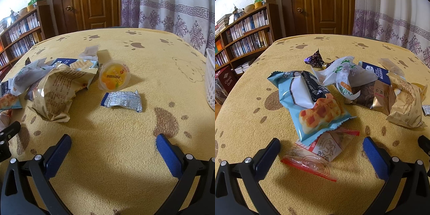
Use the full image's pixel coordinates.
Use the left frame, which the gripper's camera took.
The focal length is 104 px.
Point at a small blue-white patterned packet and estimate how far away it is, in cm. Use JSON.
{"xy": [122, 101], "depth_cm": 12.3}
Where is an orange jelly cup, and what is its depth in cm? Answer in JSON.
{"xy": [113, 77], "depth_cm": 13.9}
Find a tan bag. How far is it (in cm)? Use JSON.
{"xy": [58, 91], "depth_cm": 10.8}
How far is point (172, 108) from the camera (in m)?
0.131
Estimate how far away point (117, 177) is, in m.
0.087
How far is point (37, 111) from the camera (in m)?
0.109
